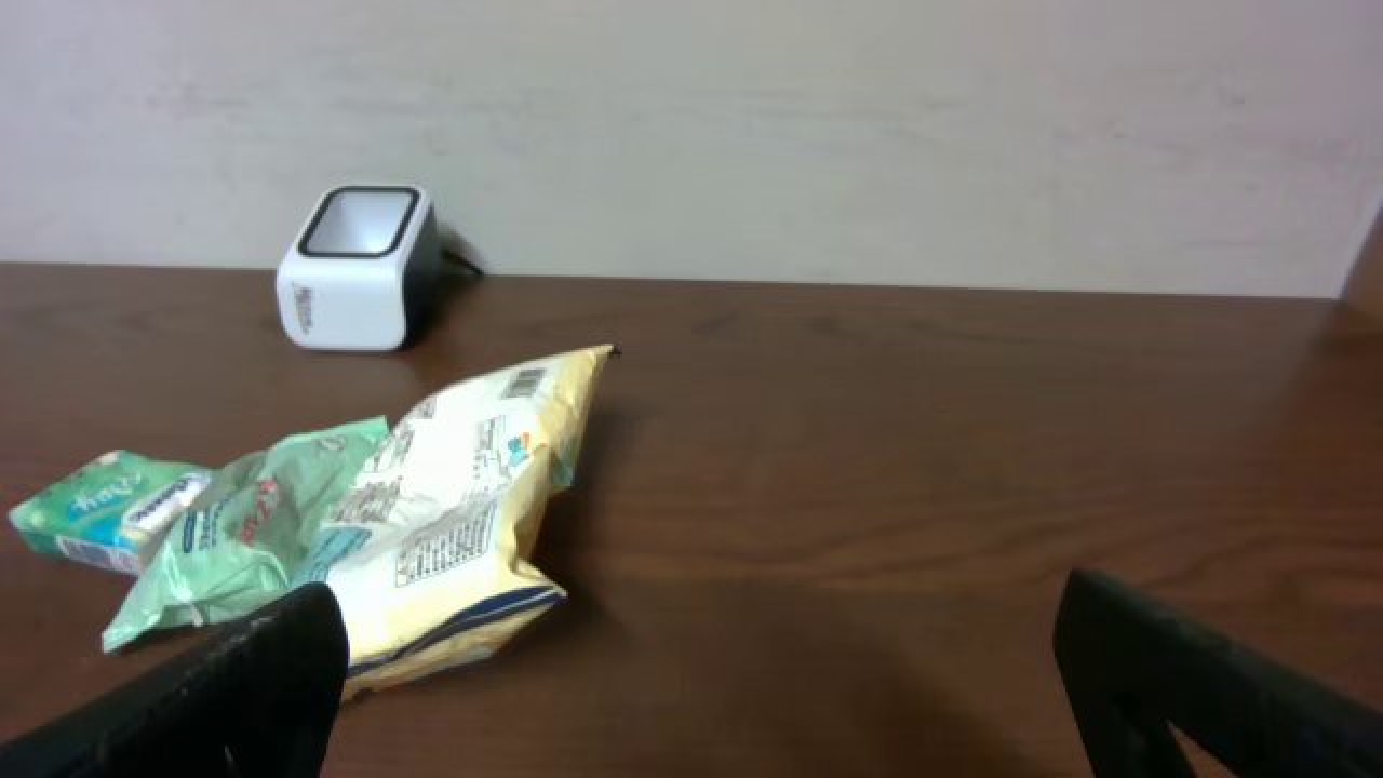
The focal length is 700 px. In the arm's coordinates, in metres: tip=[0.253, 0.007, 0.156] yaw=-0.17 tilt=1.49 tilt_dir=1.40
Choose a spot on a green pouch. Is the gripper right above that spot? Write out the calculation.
Green pouch: at (232, 552)
Where the gripper would land: below the picture
Error right in the picture ≈ -0.181 m
Error up in the picture ≈ 0.142 m
Picture right, in the arm's axes = (cos(yaw), sin(yaw)) = (cos(-0.17), sin(-0.17)) = (0.986, -0.169)
Picture up, in the arm's axes = (-sin(yaw), cos(yaw)) = (0.169, 0.986)
Move = error right × picture right + error up × picture up = -0.181 × (0.986, -0.169) + 0.142 × (0.169, 0.986) = (-0.154, 0.171) m
Target = tip + move = (0.253, 0.007) + (-0.154, 0.171) = (0.099, 0.178) m
Length of the move = √((-0.154)² + 0.171²) = 0.230 m
Lined up (within 0.02 m)? 0.230 ≥ 0.02, so no
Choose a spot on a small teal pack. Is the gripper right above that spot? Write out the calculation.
Small teal pack: at (98, 519)
Where the gripper would land: below the picture
Error right in the picture ≈ -0.259 m
Error up in the picture ≈ 0.172 m
Picture right, in the arm's axes = (cos(yaw), sin(yaw)) = (cos(-0.17), sin(-0.17)) = (0.986, -0.169)
Picture up, in the arm's axes = (-sin(yaw), cos(yaw)) = (0.169, 0.986)
Move = error right × picture right + error up × picture up = -0.259 × (0.986, -0.169) + 0.172 × (0.169, 0.986) = (-0.226, 0.213) m
Target = tip + move = (0.253, 0.007) + (-0.226, 0.213) = (0.027, 0.220) m
Length of the move = √((-0.226)² + 0.213²) = 0.311 m
Lined up (within 0.02 m)? 0.311 ≥ 0.02, so no
